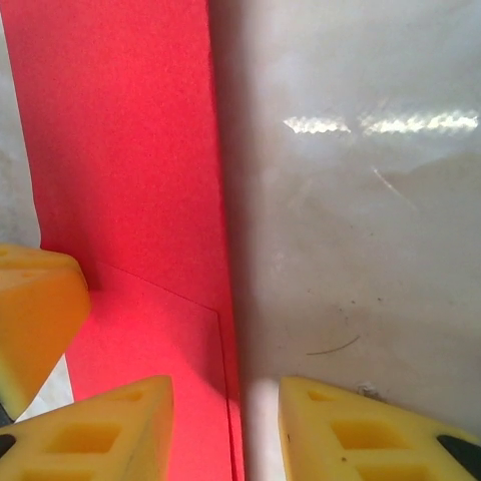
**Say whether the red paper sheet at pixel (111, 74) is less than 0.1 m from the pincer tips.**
yes

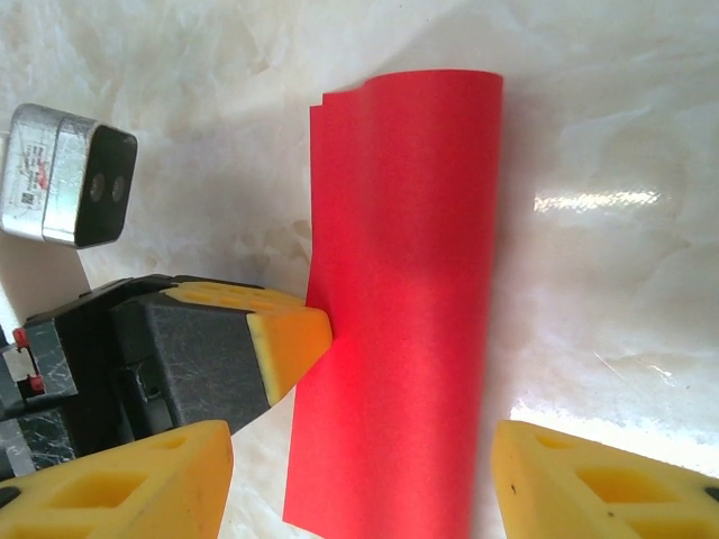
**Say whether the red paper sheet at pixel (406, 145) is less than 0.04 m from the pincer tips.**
no

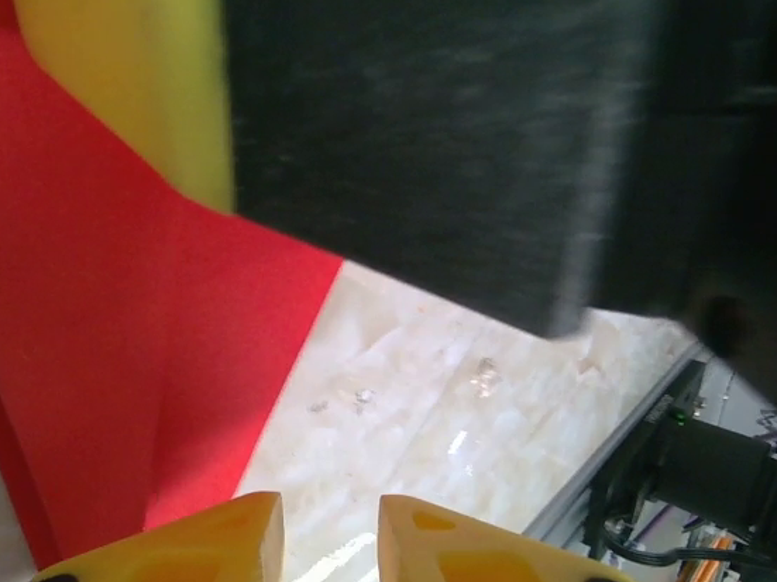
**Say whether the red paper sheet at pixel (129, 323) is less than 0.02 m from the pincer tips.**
no

